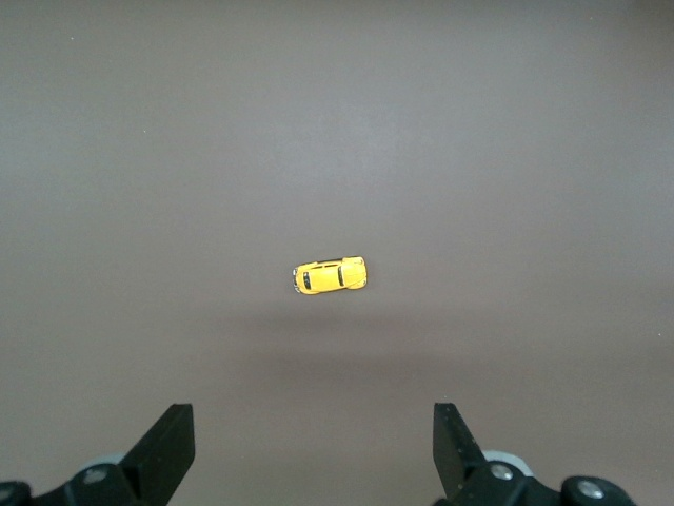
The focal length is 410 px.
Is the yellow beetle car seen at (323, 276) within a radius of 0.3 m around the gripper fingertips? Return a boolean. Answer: False
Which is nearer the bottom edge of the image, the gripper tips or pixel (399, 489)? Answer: Pixel (399, 489)
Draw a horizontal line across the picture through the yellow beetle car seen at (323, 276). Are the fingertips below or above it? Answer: Below
